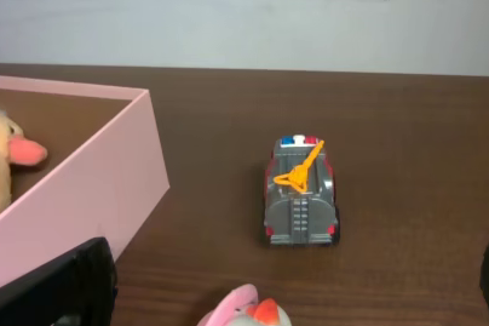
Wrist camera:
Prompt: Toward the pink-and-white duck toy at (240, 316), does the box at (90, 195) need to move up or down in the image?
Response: down

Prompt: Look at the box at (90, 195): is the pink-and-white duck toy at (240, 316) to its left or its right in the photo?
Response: right

